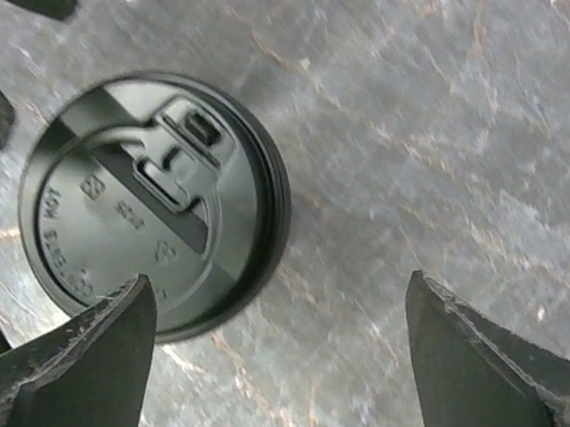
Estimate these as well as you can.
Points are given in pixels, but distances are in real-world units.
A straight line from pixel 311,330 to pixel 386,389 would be 0.045 m long.
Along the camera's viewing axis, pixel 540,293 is 0.290 m out.
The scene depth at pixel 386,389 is 0.294 m.
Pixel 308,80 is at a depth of 0.318 m.
